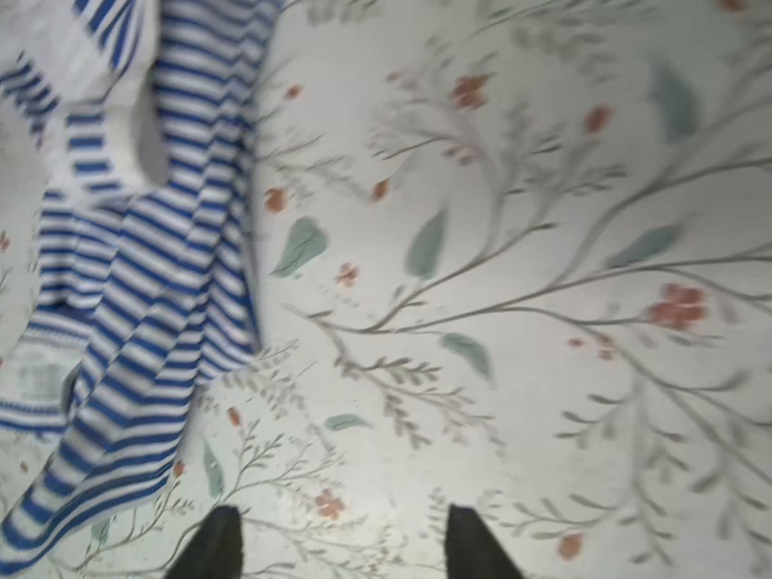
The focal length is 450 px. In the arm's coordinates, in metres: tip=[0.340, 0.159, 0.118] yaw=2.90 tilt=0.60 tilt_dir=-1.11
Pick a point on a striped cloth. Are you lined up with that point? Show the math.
Striped cloth: at (145, 286)
Where the gripper would land if it went straight down: (440, 399)
Offset right in the picture ≈ -0.119 m
Offset up in the picture ≈ 0.046 m
Picture right, in the arm's axes = (cos(yaw), sin(yaw)) = (cos(2.90), sin(2.90)) = (-0.971, 0.239)
Picture up, in the arm's axes = (-sin(yaw), cos(yaw)) = (-0.239, -0.971)
Move = offset right × picture right + offset up × picture up = -0.119 × (-0.971, 0.239) + 0.046 × (-0.239, -0.971) = (0.105, -0.073) m
New position = tip + move = (0.340, 0.159) + (0.105, -0.073) = (0.445, 0.086) m
Length of the move = √(0.105² + (-0.073)²) = 0.128 m
Lined up (within 0.02 m)? 0.128 ≥ 0.02, so no
